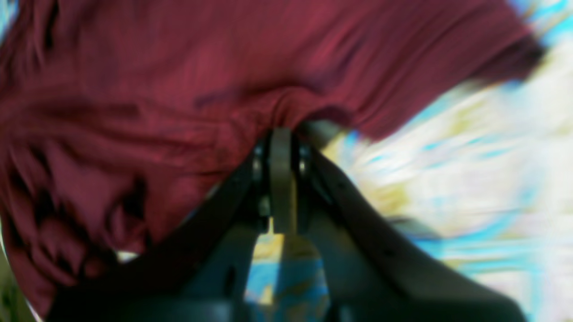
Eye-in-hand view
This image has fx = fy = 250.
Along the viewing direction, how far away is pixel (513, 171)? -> 10.7 cm
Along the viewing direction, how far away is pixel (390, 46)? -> 10.8 cm
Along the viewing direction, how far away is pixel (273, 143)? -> 9.7 cm
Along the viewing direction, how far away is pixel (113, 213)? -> 13.9 cm
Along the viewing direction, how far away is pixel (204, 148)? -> 13.1 cm
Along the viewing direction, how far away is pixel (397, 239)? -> 6.0 cm
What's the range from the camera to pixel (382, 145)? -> 12.2 cm
